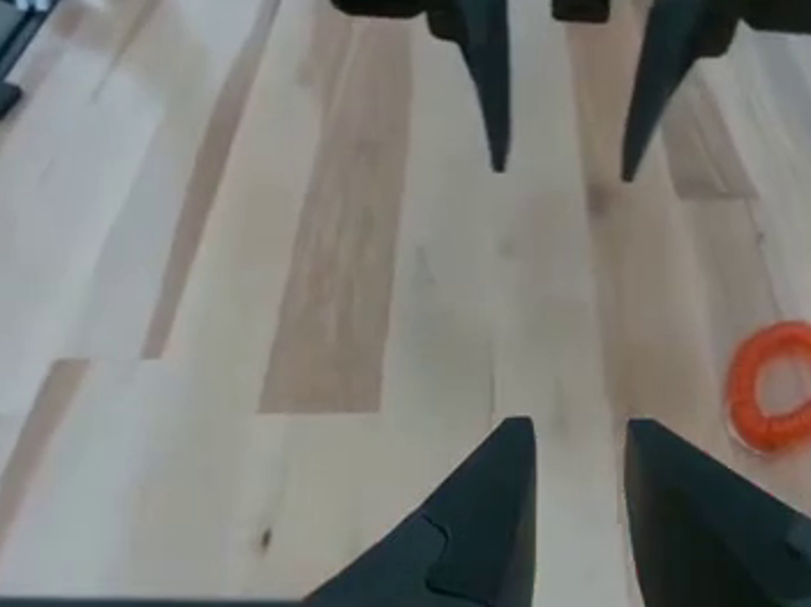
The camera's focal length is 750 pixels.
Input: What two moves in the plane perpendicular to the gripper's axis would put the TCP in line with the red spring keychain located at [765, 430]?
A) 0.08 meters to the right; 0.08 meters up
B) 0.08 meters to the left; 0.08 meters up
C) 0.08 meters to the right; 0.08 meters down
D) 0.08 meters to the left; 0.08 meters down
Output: C) 0.08 meters to the right; 0.08 meters down
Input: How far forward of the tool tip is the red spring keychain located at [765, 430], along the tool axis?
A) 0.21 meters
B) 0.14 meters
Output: B) 0.14 meters
